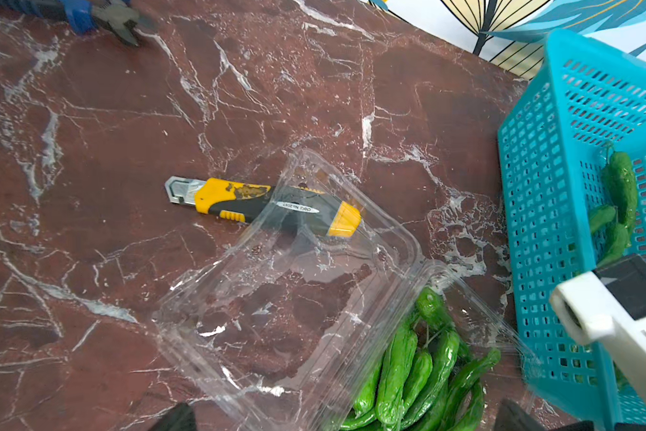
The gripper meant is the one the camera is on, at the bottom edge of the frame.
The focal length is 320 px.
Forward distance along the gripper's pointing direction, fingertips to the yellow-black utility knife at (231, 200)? ~6.9 inches
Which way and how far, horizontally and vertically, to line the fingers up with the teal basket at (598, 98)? right by 11.5 inches / up by 2.0 inches
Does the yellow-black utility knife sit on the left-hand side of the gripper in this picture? yes
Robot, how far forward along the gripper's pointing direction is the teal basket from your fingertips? ~13.0 inches
